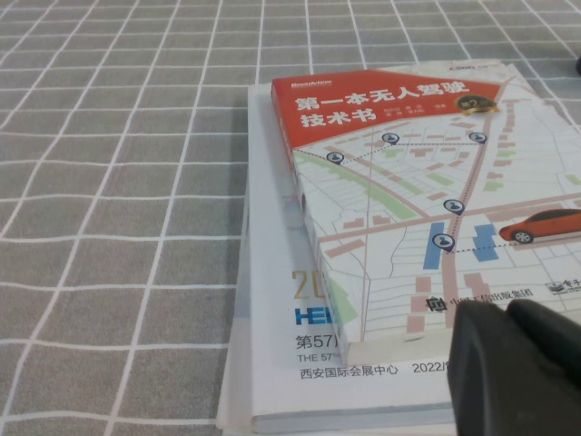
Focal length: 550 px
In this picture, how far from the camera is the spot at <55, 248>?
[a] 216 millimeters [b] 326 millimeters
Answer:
b
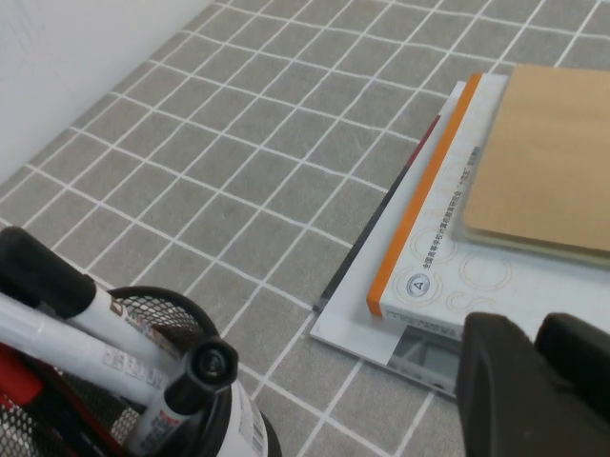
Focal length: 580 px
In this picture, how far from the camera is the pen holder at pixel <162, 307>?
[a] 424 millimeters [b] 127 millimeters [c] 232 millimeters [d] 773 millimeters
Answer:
c
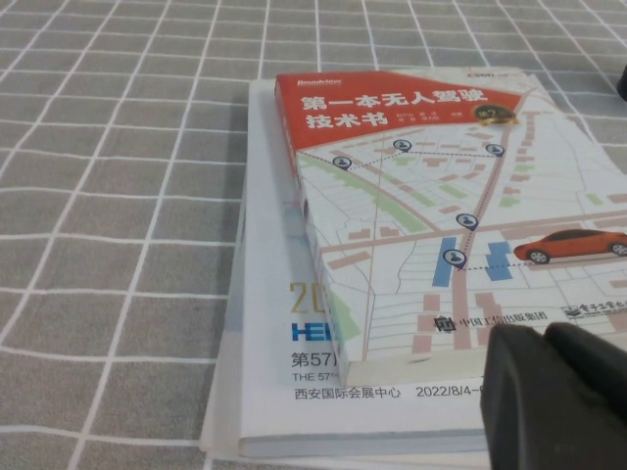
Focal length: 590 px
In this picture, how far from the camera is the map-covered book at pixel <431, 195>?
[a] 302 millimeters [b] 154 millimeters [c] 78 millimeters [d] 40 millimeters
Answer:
a
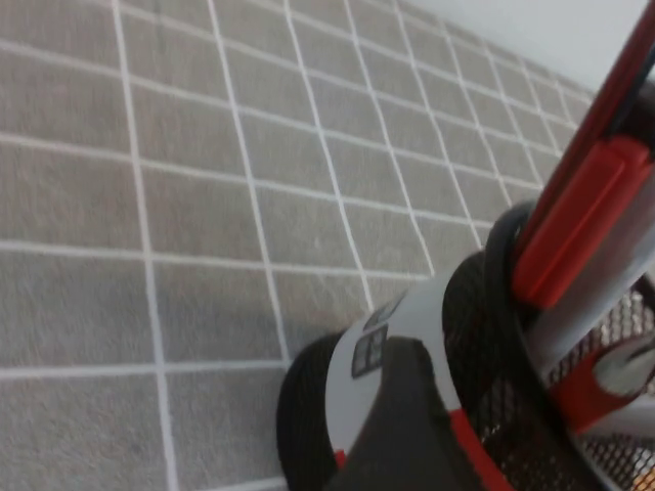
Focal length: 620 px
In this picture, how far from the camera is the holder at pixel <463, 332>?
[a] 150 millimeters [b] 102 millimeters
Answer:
a
